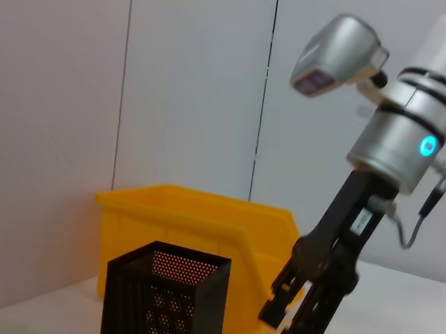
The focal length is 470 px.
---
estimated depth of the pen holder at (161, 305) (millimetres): 328
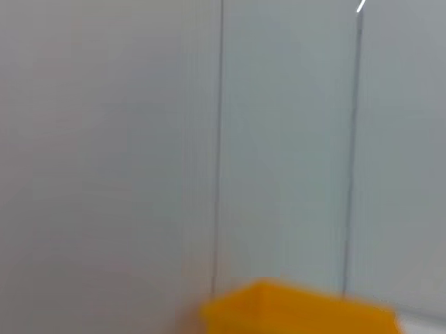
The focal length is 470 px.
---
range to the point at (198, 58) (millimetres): 610
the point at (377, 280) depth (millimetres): 987
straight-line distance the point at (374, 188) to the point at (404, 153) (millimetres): 95
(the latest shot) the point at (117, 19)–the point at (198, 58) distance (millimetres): 134
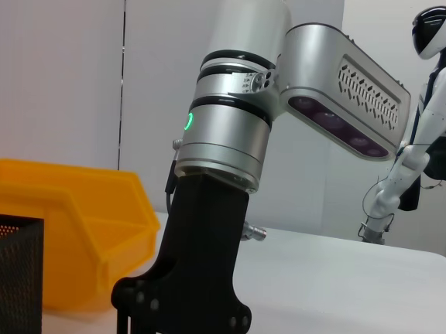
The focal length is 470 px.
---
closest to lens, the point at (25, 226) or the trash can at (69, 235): point at (25, 226)
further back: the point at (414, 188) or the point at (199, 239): point at (414, 188)
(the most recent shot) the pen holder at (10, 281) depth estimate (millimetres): 321
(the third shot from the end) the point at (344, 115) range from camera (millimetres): 867
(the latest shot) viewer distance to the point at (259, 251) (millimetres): 677
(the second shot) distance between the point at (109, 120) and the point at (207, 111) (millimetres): 154
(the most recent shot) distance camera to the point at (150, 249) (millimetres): 533
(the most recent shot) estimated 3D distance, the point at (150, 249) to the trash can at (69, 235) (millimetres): 123
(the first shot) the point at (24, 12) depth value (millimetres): 448
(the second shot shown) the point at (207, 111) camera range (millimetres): 628
